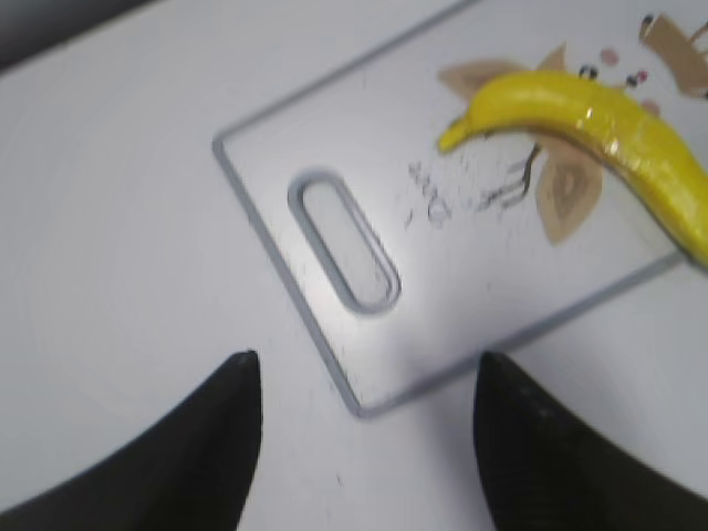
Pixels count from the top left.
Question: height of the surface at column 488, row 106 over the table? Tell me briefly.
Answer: Measured up from the table, the surface at column 488, row 106 is at 0.028 m.

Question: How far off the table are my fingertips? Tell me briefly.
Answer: To bring its tips level with the table, the hand must descend 0.222 m.

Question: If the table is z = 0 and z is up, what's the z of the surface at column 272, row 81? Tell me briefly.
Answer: The surface at column 272, row 81 is 0.000 m above the table.

